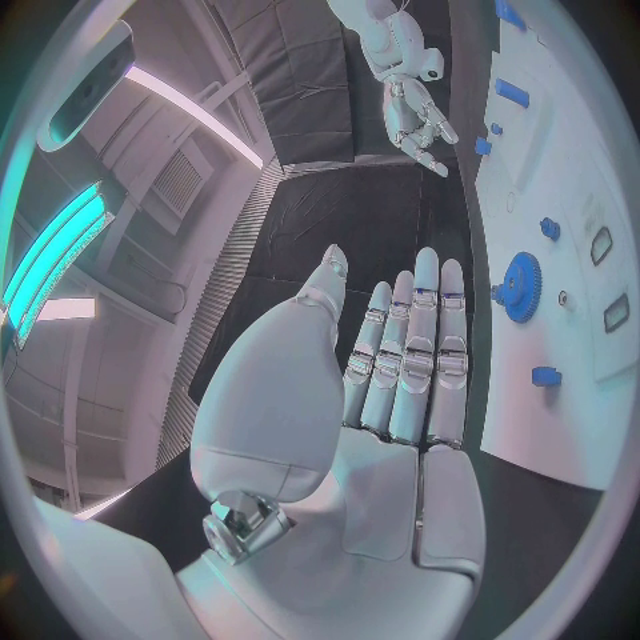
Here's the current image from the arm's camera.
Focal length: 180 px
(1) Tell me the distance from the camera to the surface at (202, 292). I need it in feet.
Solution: 4.8 ft
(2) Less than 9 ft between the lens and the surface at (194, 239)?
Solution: Yes
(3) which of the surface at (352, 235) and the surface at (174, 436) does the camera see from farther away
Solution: The surface at (174, 436)
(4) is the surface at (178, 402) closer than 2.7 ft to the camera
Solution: No
